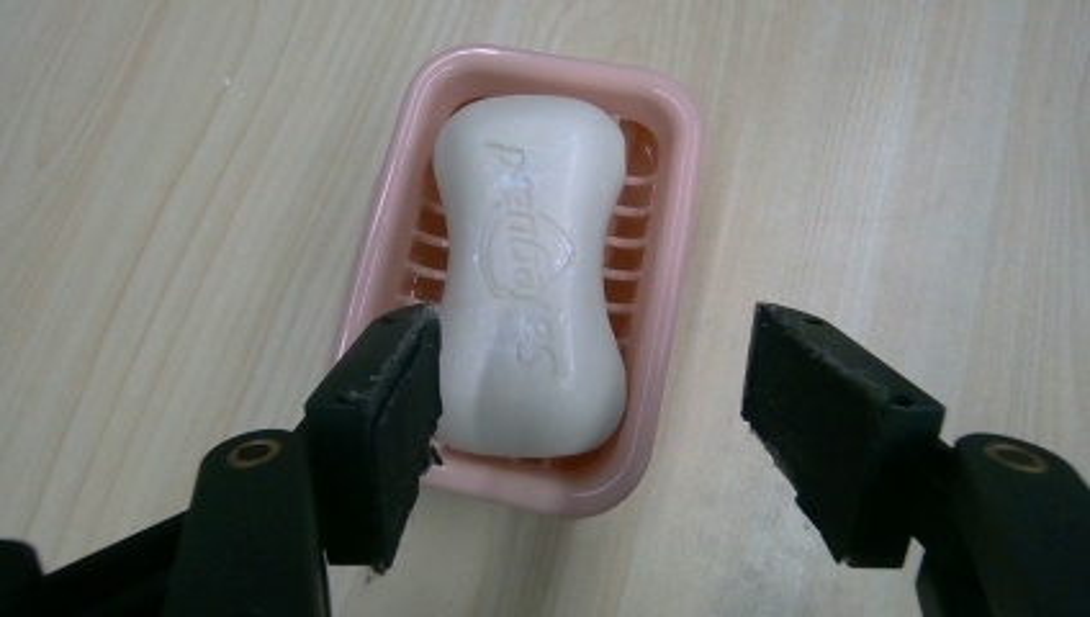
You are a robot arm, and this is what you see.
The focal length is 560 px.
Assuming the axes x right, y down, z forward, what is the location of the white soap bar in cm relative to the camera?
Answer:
[-0.3, -3.9, 13.5]
